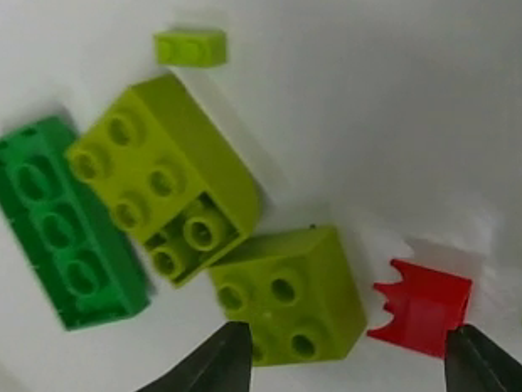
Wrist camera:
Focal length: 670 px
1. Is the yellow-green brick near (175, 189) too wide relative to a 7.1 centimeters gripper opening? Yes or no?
No.
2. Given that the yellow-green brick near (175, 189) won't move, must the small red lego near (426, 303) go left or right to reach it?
left
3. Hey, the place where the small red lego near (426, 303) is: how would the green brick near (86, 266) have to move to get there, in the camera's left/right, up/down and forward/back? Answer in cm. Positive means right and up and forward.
(+10.0, -0.8, -3.5)
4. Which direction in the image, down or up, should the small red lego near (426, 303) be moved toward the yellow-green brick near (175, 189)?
up
